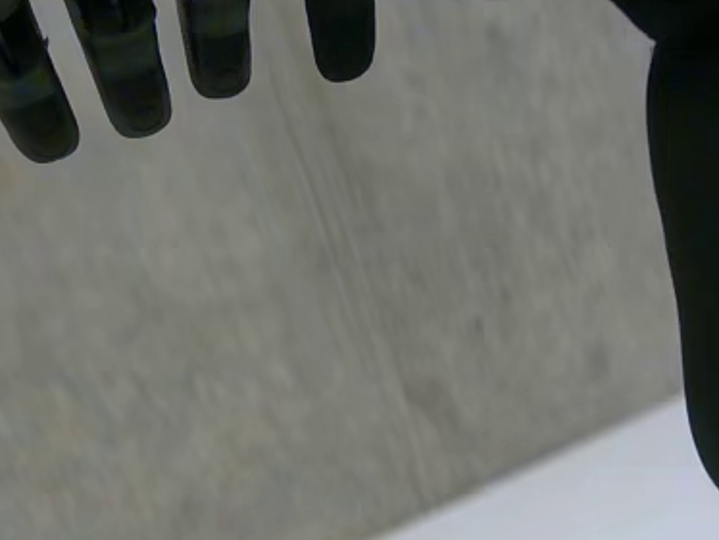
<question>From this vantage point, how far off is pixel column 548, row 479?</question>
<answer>68.3 cm</answer>
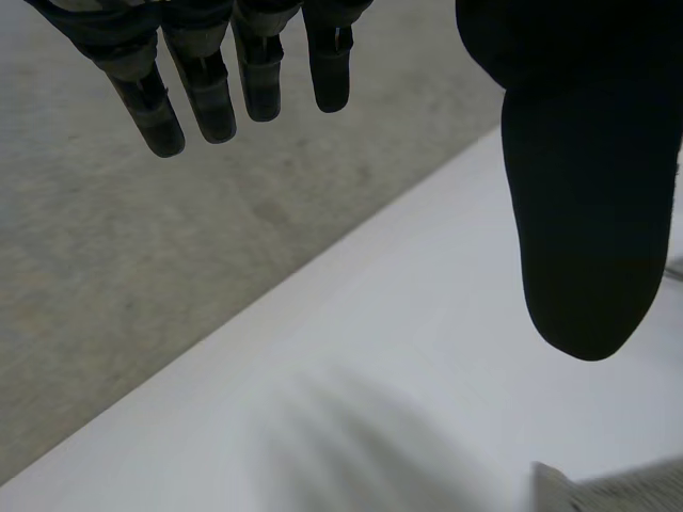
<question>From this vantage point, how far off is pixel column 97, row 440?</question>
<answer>49.2 cm</answer>
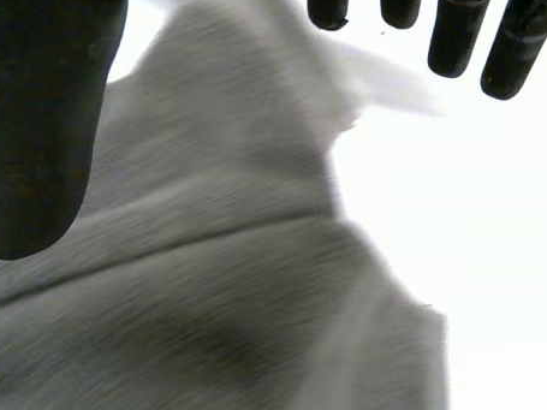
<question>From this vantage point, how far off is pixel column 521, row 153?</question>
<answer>48.1 cm</answer>
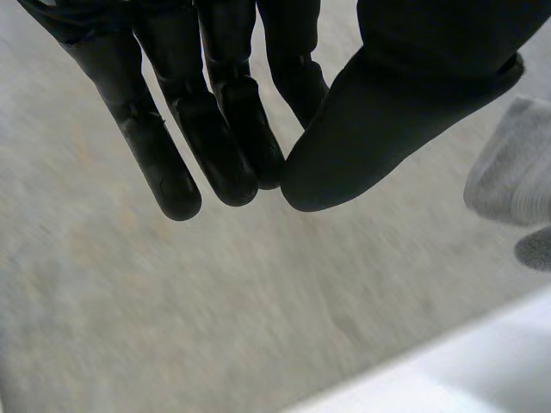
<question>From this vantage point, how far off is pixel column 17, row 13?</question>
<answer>67.1 cm</answer>
